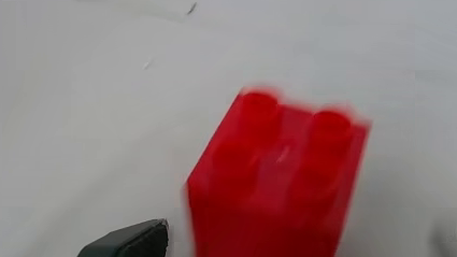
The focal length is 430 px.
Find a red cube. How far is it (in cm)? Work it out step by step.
Position in the image: (271, 180)
Opposite edges: (191, 174), (344, 216)
Apparent span = sqrt((344 - 191)^2 + (216 - 174)^2) = 159 px
True span: about 3.1 cm
Distance = focal length * true span / apparent span = 430 * 3.1 / 159 = 8.4 cm
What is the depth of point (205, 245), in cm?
9.7
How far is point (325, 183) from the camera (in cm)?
8.1
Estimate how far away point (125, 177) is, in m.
0.124
